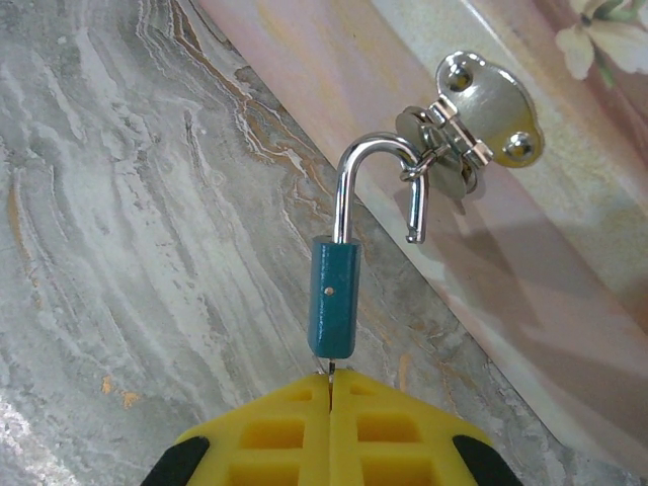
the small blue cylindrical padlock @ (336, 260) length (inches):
1.0
